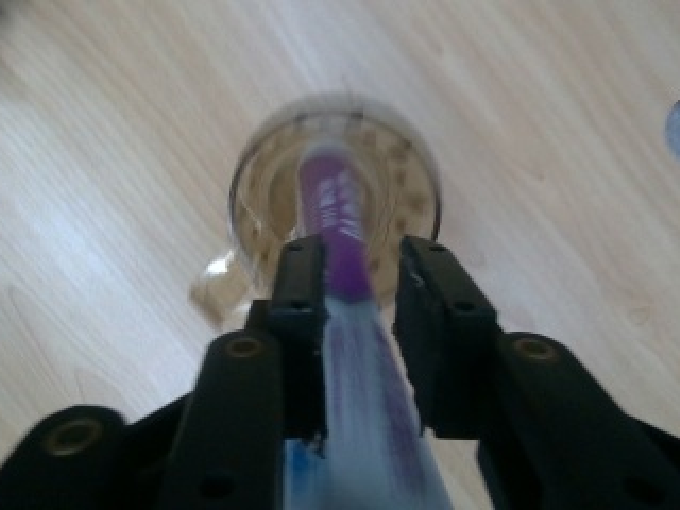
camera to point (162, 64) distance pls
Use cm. About 26.1 cm from the camera.
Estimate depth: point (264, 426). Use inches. The camera is 2.2 in from point (264, 426).
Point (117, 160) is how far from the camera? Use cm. Estimated at 25.6 cm.
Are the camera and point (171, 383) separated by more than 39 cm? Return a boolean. false
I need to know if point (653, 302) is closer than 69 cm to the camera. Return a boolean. true
